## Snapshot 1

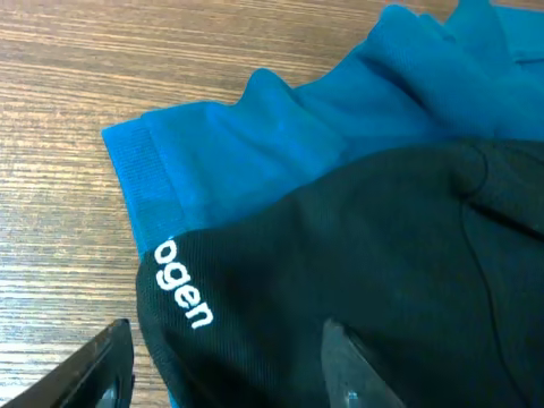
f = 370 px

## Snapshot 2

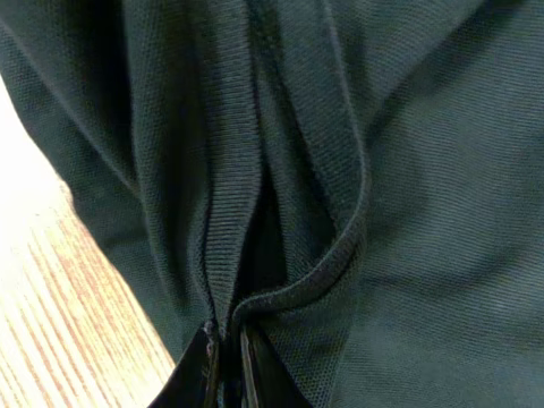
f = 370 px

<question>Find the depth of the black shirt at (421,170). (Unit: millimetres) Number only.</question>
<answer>111</answer>
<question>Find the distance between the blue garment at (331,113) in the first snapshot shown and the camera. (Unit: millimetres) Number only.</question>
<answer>167</answer>
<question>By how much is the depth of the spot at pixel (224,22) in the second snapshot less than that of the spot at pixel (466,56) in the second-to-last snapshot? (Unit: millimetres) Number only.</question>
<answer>81</answer>
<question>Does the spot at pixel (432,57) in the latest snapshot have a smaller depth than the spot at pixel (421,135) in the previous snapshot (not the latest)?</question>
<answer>yes</answer>
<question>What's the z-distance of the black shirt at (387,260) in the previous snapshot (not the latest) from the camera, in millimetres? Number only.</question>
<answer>136</answer>
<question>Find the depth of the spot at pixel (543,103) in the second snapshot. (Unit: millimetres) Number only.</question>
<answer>109</answer>
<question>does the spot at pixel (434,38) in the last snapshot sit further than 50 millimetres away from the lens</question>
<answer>yes</answer>
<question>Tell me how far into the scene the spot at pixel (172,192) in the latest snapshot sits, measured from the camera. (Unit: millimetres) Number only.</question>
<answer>99</answer>
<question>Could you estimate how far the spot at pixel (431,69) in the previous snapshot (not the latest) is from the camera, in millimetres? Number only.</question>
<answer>163</answer>
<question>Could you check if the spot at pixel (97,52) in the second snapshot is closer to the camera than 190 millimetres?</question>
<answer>yes</answer>
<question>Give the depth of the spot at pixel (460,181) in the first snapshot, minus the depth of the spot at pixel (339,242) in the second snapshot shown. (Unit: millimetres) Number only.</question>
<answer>49</answer>
